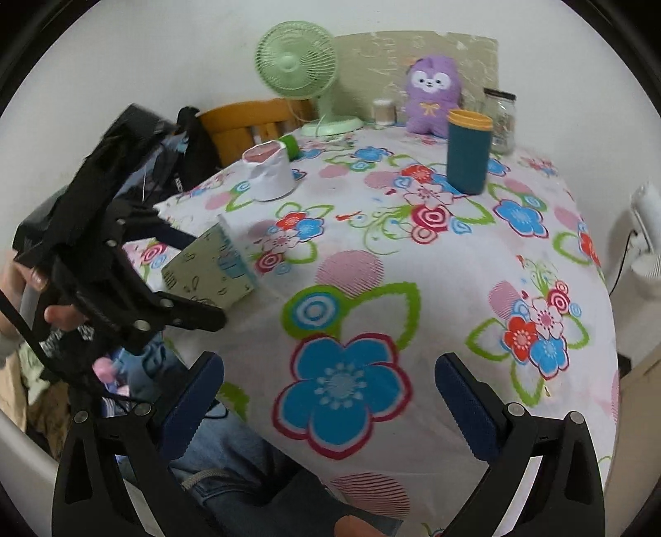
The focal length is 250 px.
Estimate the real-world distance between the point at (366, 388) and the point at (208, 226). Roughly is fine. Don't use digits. thirty-one centimetres
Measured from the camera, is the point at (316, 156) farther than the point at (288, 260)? yes
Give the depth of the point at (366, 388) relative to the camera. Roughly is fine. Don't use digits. fifteen centimetres
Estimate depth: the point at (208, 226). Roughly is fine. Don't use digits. thirty-three centimetres
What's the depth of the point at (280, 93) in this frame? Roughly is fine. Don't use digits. forty-nine centimetres
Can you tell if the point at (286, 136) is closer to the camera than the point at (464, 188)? no
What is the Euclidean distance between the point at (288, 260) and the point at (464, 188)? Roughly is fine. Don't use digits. twenty-five centimetres
